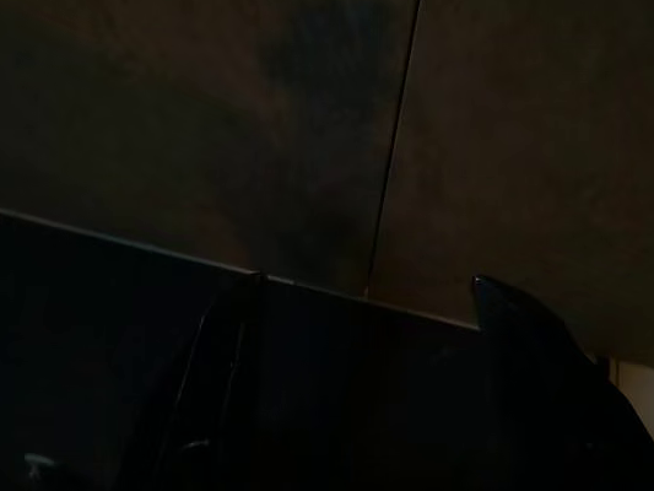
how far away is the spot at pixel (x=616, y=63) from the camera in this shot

20.6cm.

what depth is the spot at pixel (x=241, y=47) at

26.1cm.

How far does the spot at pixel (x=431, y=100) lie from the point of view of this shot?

25.9cm.

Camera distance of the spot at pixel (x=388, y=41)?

22.9cm.

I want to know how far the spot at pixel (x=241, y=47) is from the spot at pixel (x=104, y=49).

9.8cm.

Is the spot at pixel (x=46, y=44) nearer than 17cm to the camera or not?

No.

